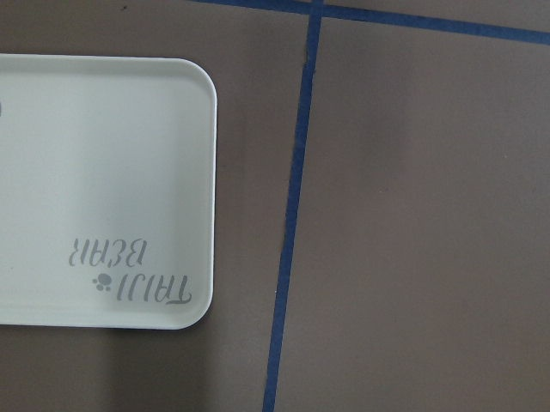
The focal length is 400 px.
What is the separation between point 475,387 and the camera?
354 mm

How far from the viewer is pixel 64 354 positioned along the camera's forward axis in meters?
0.345

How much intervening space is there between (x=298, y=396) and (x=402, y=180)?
210mm

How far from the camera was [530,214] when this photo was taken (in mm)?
347

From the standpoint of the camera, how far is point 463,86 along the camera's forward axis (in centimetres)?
34.0

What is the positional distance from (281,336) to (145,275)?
12.9cm

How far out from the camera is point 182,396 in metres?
0.349

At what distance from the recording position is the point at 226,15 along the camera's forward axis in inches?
13.12

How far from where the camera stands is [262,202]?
0.342 meters

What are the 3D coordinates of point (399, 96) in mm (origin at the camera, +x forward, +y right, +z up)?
(340, 105, 93)

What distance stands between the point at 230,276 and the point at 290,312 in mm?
61

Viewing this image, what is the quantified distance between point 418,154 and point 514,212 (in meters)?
0.099

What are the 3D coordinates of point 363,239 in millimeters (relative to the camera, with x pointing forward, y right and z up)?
(345, 76, -31)

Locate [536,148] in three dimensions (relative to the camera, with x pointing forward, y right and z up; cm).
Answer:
(34.4, 22.6, 4.8)

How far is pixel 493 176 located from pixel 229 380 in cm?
29.2

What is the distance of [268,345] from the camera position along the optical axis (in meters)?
0.348

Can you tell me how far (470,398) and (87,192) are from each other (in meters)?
0.382

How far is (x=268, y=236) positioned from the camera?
0.344 m
